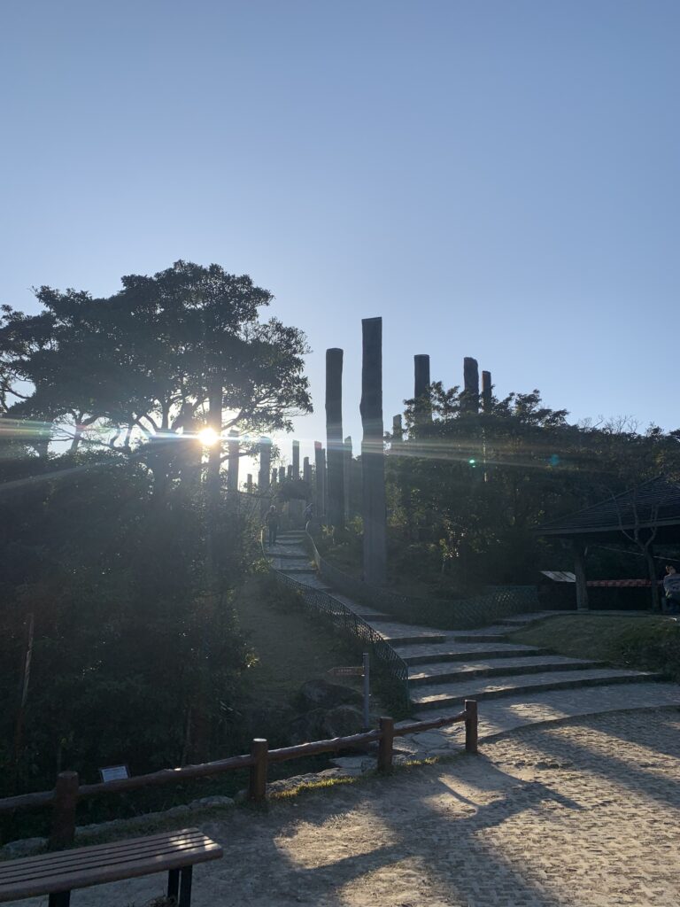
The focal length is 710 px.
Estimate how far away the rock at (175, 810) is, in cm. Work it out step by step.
Edge pixels: (165, 814), (189, 808)
Real size ≈ 25.0 cm
Apparent size = √((189 − 165)² + (814 − 808)²) = 25 px
Distance from the camera = focal length × real size ÷ apparent size = 710 × 25.0 ÷ 25 = 710.0 cm
